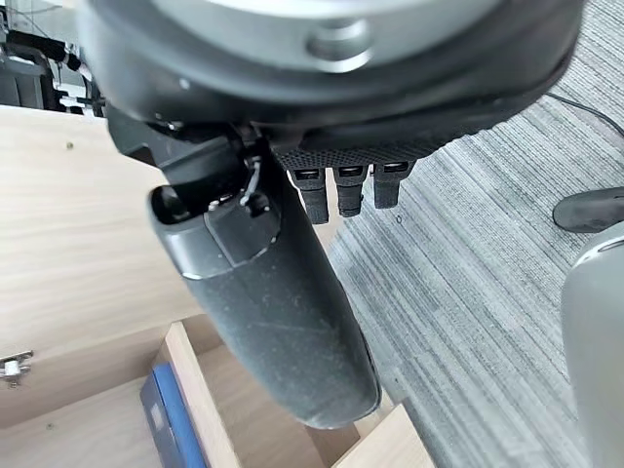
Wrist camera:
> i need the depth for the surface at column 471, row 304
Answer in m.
0.631
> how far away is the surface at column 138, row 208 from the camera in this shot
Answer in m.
0.377
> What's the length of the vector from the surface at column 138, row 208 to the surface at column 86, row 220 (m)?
0.057
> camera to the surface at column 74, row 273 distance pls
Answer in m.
0.392
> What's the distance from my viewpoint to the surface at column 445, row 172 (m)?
0.645
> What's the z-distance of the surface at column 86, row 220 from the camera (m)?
0.353
